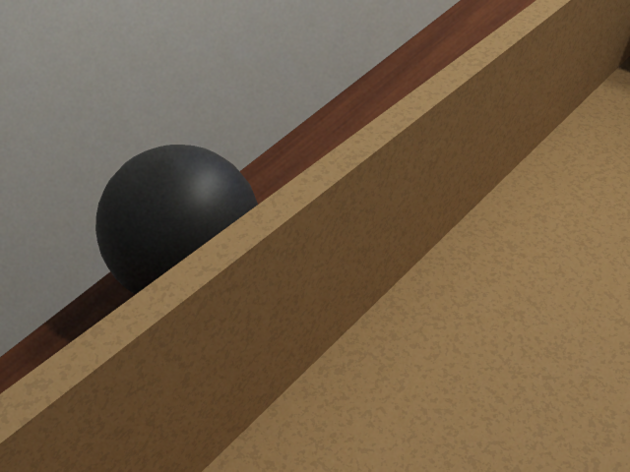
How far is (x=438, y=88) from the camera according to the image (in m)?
0.238

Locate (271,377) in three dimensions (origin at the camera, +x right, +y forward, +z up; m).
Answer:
(-0.013, 0.226, -0.043)

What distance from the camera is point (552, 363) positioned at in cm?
24.7

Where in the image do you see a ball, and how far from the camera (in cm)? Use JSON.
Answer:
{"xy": [166, 209], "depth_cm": 23.0}

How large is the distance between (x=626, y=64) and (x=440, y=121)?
0.659 feet

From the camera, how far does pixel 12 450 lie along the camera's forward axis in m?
0.147

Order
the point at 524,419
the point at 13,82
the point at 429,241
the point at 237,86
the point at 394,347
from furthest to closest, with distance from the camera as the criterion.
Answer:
the point at 237,86 → the point at 13,82 → the point at 429,241 → the point at 394,347 → the point at 524,419

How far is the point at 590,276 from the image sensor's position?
27.6 cm

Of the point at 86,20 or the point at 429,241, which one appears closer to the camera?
the point at 429,241

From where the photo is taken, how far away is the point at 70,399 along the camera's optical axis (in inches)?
6.09

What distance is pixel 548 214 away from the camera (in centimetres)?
30.1

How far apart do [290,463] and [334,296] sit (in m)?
0.053

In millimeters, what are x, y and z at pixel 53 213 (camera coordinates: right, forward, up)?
(-232, 655, 20)

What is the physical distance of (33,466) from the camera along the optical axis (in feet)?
0.509

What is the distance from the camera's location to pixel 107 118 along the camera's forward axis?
66.1 centimetres

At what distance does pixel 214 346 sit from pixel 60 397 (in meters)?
0.047

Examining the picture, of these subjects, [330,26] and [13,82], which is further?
[330,26]
